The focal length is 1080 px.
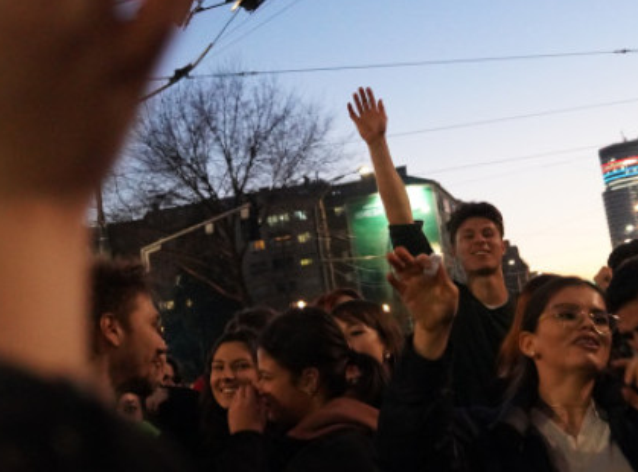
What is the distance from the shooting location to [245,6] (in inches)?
465

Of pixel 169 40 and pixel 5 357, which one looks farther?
pixel 169 40

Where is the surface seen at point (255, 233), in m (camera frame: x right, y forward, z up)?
(-1.60, 27.92, 0.09)

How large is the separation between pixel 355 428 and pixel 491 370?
6.05ft

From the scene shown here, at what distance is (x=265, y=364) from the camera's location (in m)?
4.20

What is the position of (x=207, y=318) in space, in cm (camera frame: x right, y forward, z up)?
(-581, 5889, -430)

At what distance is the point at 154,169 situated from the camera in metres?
41.6

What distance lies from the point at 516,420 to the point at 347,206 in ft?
240

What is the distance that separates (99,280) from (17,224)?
9.37ft

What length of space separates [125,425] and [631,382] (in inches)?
109

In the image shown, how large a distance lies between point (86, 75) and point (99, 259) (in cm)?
296

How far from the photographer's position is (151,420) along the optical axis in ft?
14.1

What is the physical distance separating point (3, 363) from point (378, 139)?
16.2ft

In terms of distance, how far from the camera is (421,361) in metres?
3.54

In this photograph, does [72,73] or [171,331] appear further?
[171,331]

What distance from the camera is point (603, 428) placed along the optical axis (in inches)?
150

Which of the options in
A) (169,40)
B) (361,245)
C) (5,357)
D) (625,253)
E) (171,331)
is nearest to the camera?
(5,357)

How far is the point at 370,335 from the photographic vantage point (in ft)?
20.5

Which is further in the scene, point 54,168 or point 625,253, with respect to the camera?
point 625,253

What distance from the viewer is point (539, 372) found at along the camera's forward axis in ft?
12.9

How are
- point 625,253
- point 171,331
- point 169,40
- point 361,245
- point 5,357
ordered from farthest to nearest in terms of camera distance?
point 361,245 > point 171,331 > point 625,253 > point 169,40 > point 5,357

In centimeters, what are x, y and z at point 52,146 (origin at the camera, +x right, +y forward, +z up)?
(-18, 77, 6)

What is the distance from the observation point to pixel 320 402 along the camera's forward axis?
421 cm
